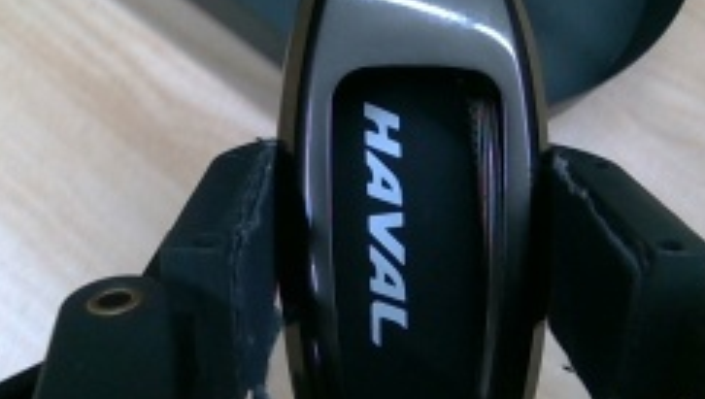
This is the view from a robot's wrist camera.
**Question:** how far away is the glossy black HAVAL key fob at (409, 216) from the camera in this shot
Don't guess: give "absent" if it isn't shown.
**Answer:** 86 millimeters

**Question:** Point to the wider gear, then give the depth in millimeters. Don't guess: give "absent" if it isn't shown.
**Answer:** absent

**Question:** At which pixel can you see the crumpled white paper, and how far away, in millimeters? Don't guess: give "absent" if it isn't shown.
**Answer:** absent

